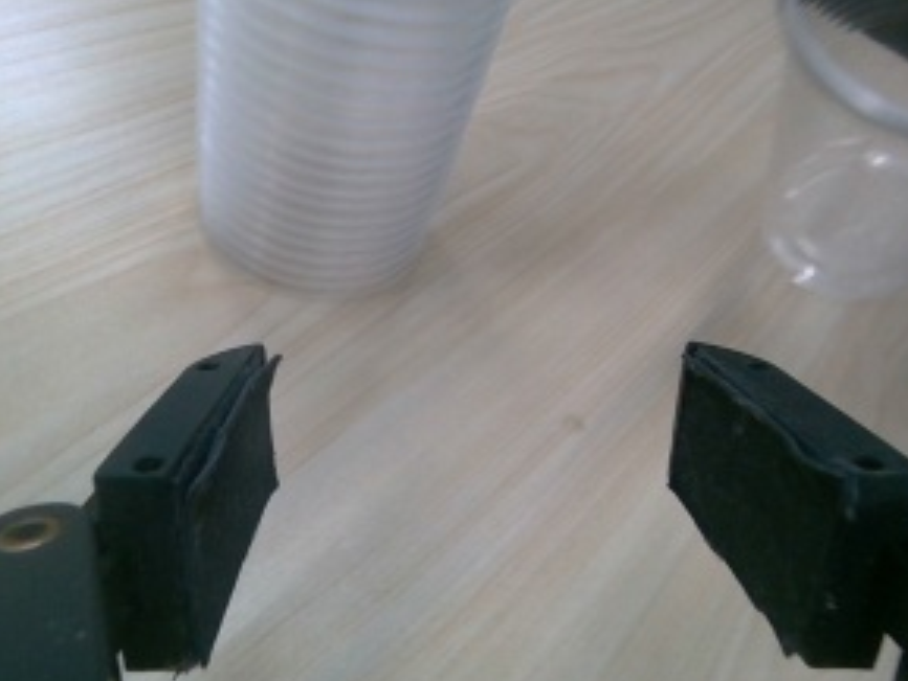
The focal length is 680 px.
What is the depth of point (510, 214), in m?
0.240
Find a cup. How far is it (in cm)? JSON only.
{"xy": [347, 54], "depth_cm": 13.8}
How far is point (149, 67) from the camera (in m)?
0.238
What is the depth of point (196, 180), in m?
0.212
